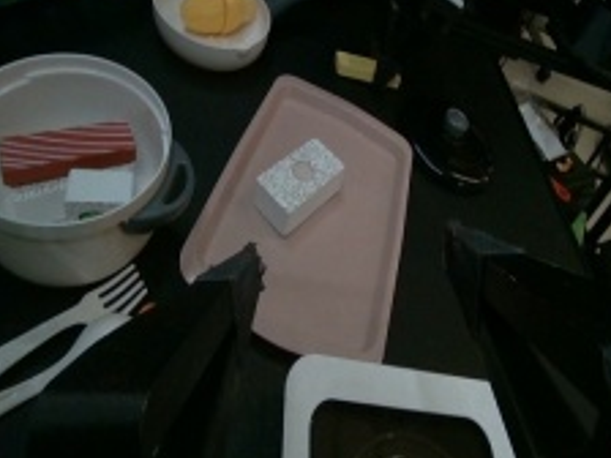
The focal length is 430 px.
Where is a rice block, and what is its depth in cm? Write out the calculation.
Location: (295, 184)
Edge pixels: (262, 215), (332, 154)
Apparent size = sqrt((332 - 262)^2 + (215 - 154)^2) = 93 px
Actual size ≈ 7.1 cm
Depth = focal length * actual size / apparent size = 430 * 7.1 / 93 = 32.8 cm
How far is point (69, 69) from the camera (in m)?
0.28
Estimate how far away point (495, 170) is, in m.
0.48
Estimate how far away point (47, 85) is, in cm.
27.2
